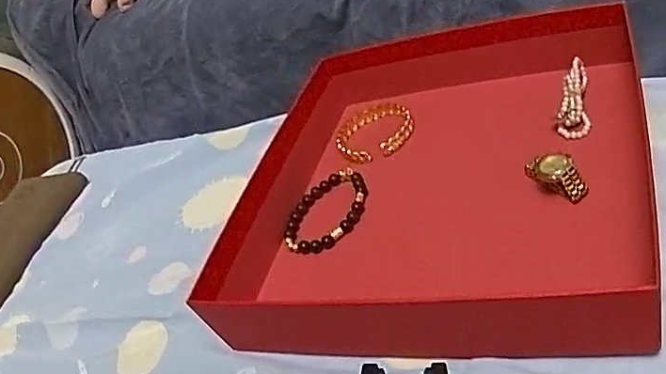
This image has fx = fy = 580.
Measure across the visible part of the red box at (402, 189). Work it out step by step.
True size: about 25.2 cm
Endpoints: (239, 197), (652, 177)
Size in pixels = sqrt((652 - 239)^2 + (197 - 177)^2) = 413 px
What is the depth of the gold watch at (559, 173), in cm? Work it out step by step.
True size: about 3.6 cm
Endpoints: (536, 157), (586, 193)
Size in pixels = sqrt((586 - 536)^2 + (193 - 157)^2) = 62 px
Distance = focal length * true size / size in pixels = 580 * 3.6 / 62 = 33.7 cm
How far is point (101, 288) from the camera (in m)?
0.426
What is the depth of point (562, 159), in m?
0.319
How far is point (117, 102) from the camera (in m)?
1.144
